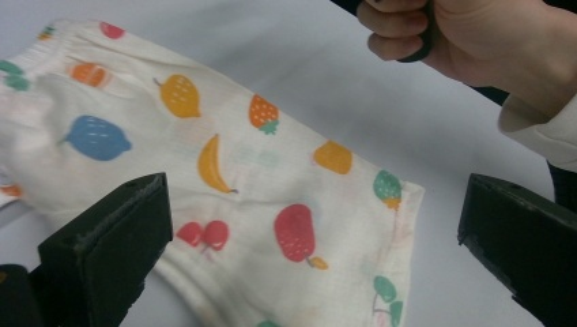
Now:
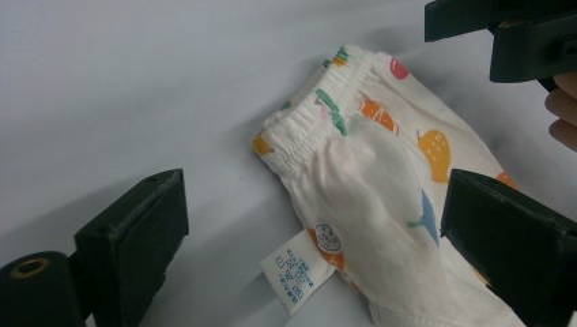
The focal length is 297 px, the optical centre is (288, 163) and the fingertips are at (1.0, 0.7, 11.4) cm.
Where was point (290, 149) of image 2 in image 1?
out of view
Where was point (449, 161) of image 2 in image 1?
[198, 98]
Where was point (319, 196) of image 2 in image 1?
out of view
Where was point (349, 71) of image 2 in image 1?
[54, 42]
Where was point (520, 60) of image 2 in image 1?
out of view
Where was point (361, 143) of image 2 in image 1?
[39, 95]
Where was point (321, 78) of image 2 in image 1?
[21, 52]
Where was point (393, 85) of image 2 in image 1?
[107, 44]
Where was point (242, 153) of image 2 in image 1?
out of view
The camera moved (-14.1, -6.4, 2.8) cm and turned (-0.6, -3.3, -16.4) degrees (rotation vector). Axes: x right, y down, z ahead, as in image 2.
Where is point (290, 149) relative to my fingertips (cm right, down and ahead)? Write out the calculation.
Match in image 1: out of view, so can't triangulate
Estimated depth ≈ 12.7 cm
Right of the camera = (x − centre x) × depth / focal length = (290 − 288) × 12.7 / 297 = 0.1 cm
Down from the camera = (y − centre y) × depth / focal length = (149 − 163) × 12.7 / 297 = -0.6 cm
Offset = (right, down, depth) − fingertips = (0.1, -0.6, 12.7) − (1.0, 0.7, 11.4) = (-0.9, -1.3, 1.3) cm
Between the fingers? no
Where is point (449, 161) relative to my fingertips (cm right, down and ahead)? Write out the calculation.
Match in image 1: (198, 98)
Lens distortion: small
Without the rotation = (198, 98) rotated by (0.6, 3.3, 16.4) degrees = (238, 76)
Parallax in x = 238 − 449 = -211 px
Pixels from centre = 238 − 288 = -50 px
Depth = (focal length × move right − pixels from centre × move ahead) / parallax = (297 × (-14.1) − (-50) × 2.8) / (-211) = (-4187.7 − (-140)) / (-211) = -4047.7 / (-211) = 19.2 cm
Right of the camera = (x − centre x) × depth / focal length = (449 − 288) × 19.2 / 297 = 10.4 cm
Down from the camera = (y − centre y) × depth / focal length = (161 − 163) × 19.2 / 297 = -0.1 cm
Offset = (right, down, depth) − fingertips = (10.4, -0.1, 19.2) − (1.0, 0.7, 11.4) = (9.4, -0.8, 7.8) cm
Between the fingers? no
